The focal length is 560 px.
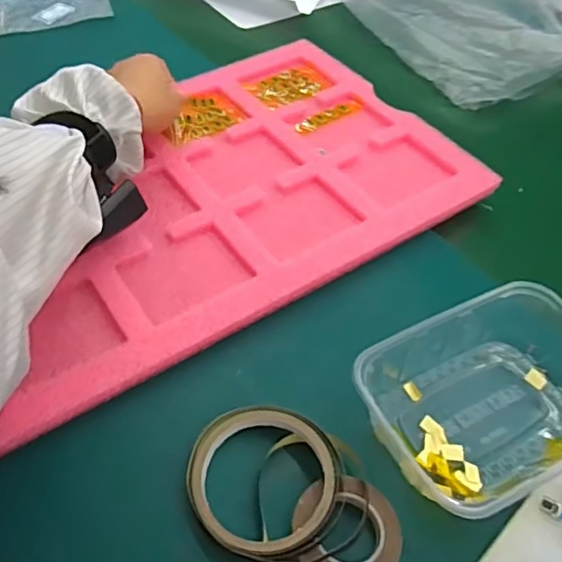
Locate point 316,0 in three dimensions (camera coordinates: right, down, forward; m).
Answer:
(0.044, -0.392, 0.791)

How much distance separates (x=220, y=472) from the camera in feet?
1.210

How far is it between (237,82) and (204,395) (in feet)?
1.204

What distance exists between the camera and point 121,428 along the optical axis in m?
0.371

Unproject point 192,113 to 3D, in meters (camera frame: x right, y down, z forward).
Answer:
(-0.094, -0.172, 0.567)

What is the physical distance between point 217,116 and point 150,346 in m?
0.283

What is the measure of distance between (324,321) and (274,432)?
4.14 inches

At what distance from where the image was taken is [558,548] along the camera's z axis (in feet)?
1.184

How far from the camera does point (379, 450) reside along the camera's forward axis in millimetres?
392

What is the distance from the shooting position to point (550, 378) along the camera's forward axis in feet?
1.454

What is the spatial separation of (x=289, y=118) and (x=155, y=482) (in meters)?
0.385

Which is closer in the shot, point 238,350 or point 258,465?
point 258,465

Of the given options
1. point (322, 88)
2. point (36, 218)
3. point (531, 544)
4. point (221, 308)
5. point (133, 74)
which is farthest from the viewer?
point (322, 88)

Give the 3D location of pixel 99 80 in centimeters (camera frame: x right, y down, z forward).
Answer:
(-13.6, -14.8, 39.9)

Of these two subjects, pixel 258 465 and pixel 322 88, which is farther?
pixel 322 88

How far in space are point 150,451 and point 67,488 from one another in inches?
2.19

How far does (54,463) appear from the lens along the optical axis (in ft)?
1.149

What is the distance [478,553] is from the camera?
1.180ft

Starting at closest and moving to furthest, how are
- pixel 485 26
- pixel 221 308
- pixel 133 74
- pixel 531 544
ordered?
pixel 531 544
pixel 221 308
pixel 133 74
pixel 485 26

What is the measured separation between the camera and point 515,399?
16.93 inches

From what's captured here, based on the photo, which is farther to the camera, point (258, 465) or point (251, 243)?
point (251, 243)

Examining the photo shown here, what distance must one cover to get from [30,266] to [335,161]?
321 millimetres

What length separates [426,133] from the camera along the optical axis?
58.6 cm
